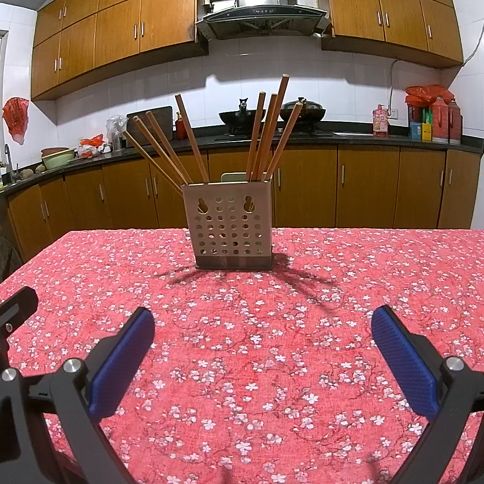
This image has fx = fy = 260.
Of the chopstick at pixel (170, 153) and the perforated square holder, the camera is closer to the chopstick.
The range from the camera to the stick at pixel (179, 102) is 11.5 in.
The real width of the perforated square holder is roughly 5.1 in.
